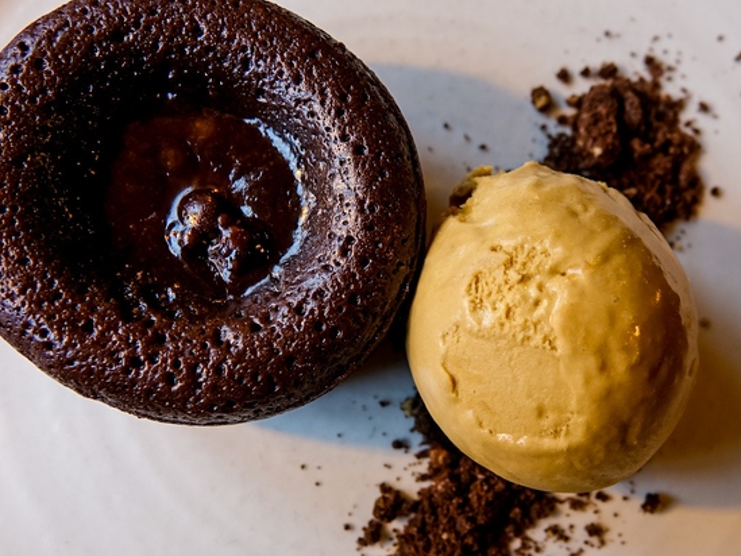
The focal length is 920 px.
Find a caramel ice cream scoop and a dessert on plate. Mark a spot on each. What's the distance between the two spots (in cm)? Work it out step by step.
Caramel ice cream scoop: pixel (554, 331), depth ≈ 14.5 cm
Dessert on plate: pixel (188, 203), depth ≈ 15.6 cm
Offset in the image plane ≈ 6.5 cm
Depth offset = 15.6 - 14.5 = 1.1 cm
Distance = sqrt(offset in the image plane^2 + depth offset^2) = sqrt(6.5^2 + 1.1^2) = 6.6 cm
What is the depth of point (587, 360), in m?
0.145
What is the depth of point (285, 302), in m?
0.153
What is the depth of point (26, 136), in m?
0.153
